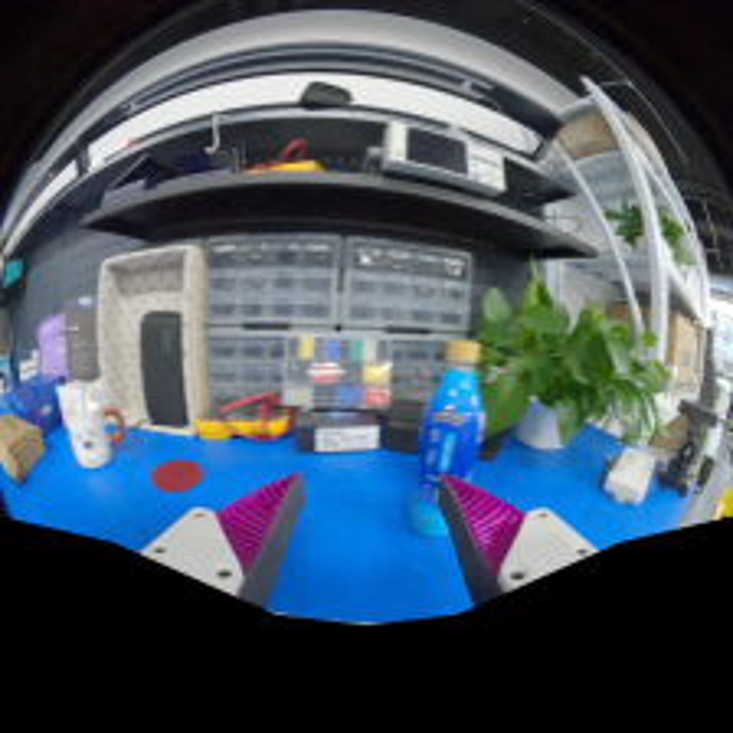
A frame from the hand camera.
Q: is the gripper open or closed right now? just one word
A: open
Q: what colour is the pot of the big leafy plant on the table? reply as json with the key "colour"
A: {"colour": "white"}
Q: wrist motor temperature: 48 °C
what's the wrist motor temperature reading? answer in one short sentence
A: the wrist motor is at 48 °c.
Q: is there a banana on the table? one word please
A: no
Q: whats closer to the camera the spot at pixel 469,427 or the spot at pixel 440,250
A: The spot at pixel 469,427.
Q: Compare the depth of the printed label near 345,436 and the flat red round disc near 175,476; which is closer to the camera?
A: The flat red round disc.
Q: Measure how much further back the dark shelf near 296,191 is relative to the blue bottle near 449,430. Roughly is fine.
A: 6 inches.
